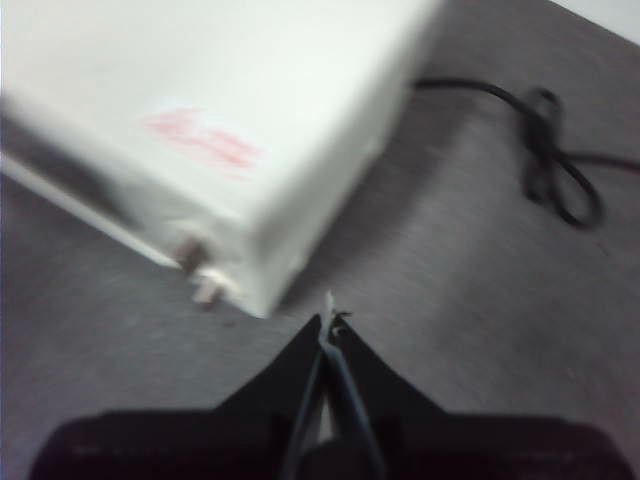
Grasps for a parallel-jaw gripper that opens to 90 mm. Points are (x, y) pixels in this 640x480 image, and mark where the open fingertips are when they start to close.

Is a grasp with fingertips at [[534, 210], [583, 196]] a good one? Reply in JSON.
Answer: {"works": false, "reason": "off_balance"}

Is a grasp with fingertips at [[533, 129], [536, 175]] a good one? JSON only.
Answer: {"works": false, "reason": "too_narrow"}

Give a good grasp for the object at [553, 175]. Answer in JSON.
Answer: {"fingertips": [[513, 178], [558, 129]]}

